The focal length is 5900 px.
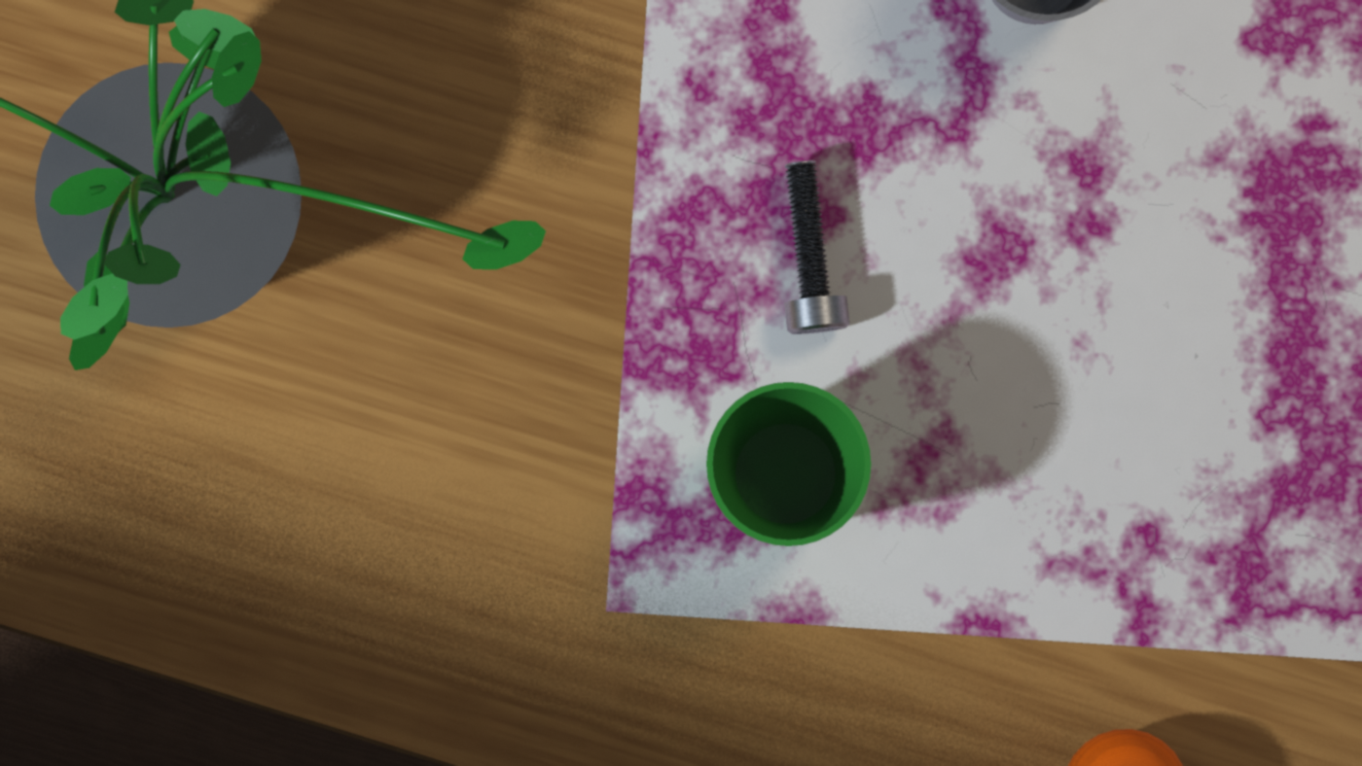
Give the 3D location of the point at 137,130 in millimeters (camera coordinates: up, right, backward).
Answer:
(118, -253, -2754)

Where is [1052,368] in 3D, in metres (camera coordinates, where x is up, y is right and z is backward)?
(0.007, 0.180, -2.858)

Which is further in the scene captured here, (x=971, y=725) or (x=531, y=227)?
(x=971, y=725)

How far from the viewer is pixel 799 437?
285.2 cm

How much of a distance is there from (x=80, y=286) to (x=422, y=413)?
0.20 m

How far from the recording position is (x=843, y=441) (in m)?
2.81

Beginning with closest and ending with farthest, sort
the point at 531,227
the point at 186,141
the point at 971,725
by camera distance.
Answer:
the point at 531,227 → the point at 186,141 → the point at 971,725

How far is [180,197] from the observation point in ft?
9.03

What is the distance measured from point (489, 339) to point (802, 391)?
0.17m

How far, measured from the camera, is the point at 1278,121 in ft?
9.41

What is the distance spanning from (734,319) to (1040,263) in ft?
0.49

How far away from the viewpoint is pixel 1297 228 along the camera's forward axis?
286.4 centimetres

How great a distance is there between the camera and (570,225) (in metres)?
2.86

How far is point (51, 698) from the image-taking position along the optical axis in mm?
3579

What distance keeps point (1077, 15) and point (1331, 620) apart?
0.32 meters

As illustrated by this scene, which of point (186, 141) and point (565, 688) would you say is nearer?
point (186, 141)

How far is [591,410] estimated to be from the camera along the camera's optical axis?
112.49 inches
